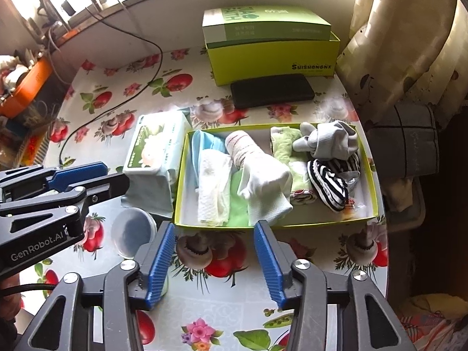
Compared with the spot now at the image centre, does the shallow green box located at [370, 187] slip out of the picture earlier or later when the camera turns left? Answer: earlier
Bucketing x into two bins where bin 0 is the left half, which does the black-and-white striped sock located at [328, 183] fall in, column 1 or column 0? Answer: column 1
